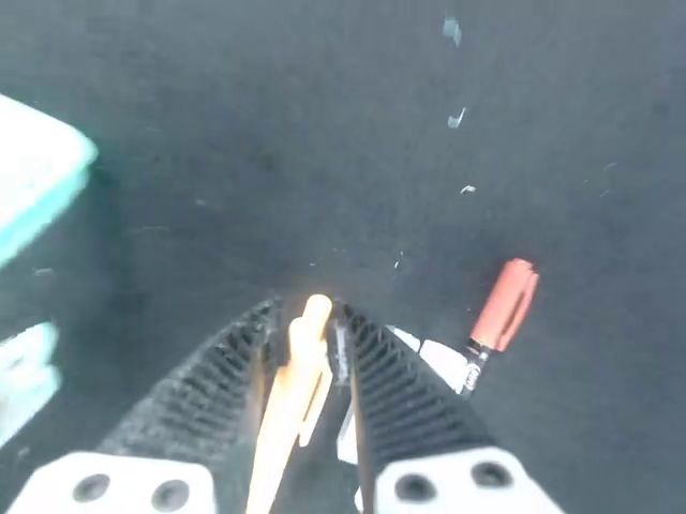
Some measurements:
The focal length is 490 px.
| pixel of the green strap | Not visible. |
| distance from camera to the spot at x=392, y=408 | 94 mm. |
| the red-capped marker at x=503, y=305 depth value | 220 mm. |
